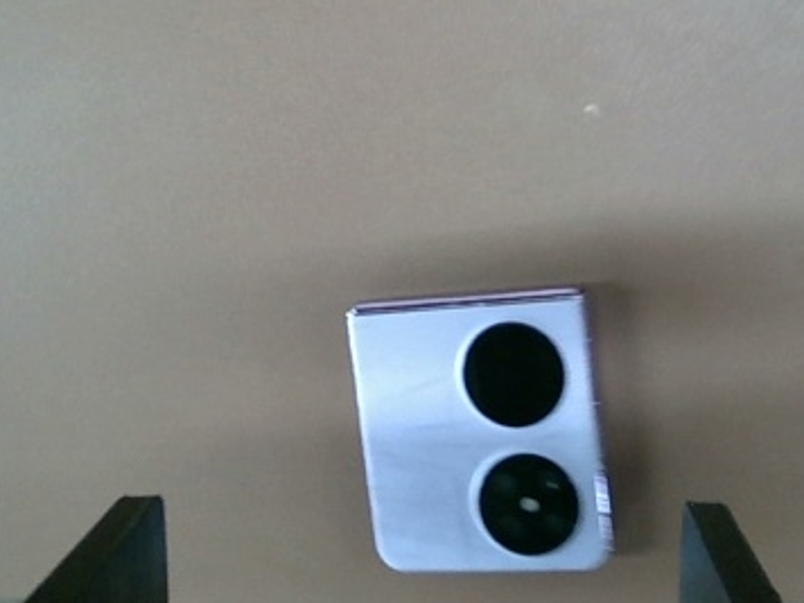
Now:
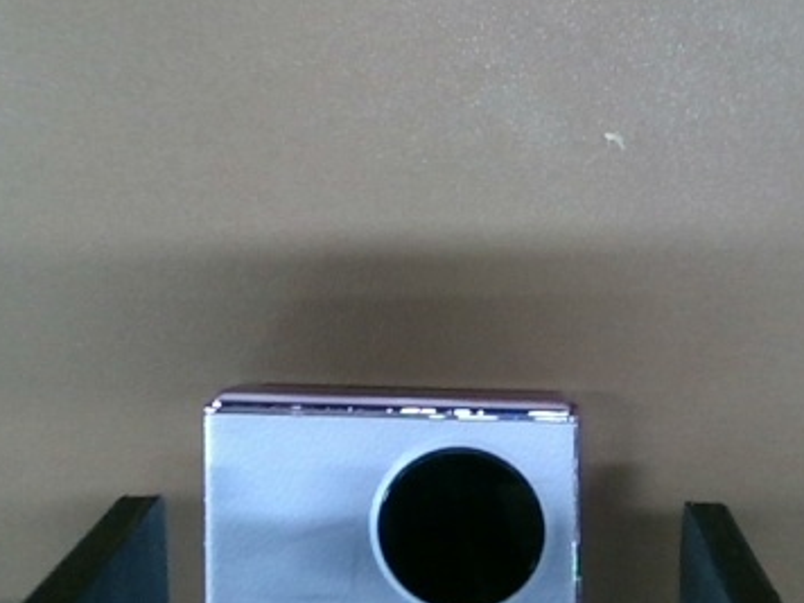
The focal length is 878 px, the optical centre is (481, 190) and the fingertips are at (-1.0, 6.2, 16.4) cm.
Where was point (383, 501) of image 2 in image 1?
[463, 361]
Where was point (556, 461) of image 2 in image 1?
[571, 325]
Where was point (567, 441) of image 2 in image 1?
[577, 311]
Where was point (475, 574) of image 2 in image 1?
[526, 403]
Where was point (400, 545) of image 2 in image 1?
[477, 388]
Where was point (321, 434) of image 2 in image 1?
[421, 322]
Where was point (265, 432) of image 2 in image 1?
[386, 324]
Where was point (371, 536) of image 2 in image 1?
[458, 384]
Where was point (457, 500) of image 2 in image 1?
[510, 356]
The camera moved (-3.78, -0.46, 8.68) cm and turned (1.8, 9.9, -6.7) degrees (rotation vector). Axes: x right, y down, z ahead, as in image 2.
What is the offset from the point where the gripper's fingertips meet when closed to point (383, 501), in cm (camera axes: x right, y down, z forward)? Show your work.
Same point in image 1: (463, 361)
Lens distortion: small
Without the rotation = (463, 361) rotated by (-1.8, -9.9, 6.7) degrees = (287, 381)
Parallax in y = 381 − 501 = -120 px
Pixels from centre = 381 − 190 = 191 px
Depth = (focal length × move down − pixels from centre × move ahead) ÷ parallax = (878 × (-0.46) − 191 × 8.68) ÷ (-120) = (-403.88 − 1657.88) ÷ (-120) = -2061.76 ÷ (-120) = 17.2 cm
Right of the camera = (x − centre x) × depth ÷ focal length = (383 − 481) × 17.2 ÷ 878 = -1.9 cm
Down from the camera = (y − centre y) × depth ÷ focal length = (501 − 190) × 17.2 ÷ 878 = 6.1 cm
Offset = (right, down, depth) − fingertips = (-1.9, 6.1, 17.2) − (-1.0, 6.2, 16.4) = (-0.9, -0.1, 0.8) cm
Between the fingers? maybe
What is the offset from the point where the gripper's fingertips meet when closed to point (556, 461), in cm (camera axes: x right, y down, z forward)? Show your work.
Same point in image 1: (571, 325)
Lens distortion: small
Without the rotation = (571, 325) rotated by (-1.8, -9.9, 6.7) degrees = (401, 354)
Parallax in x = 401 − 556 = -155 px
Pixels from centre = 401 − 481 = -80 px
Depth = (focal length × move right − pixels from centre × move ahead) ÷ parallax = (878 × (-3.78) − (-80) × 8.68) ÷ (-155) = (-3318.84 − (-694.4)) ÷ (-155) = -2624.44 ÷ (-155) = 16.9 cm
Right of the camera = (x − centre x) × depth ÷ focal length = (556 − 481) × 16.9 ÷ 878 = 1.4 cm
Down from the camera = (y − centre y) × depth ÷ focal length = (461 − 190) × 16.9 ÷ 878 = 5.2 cm
Offset = (right, down, depth) − fingertips = (1.4, 5.2, 16.9) − (-1.0, 6.2, 16.4) = (2.4, -1.0, 0.5) cm
Between the fingers? maybe
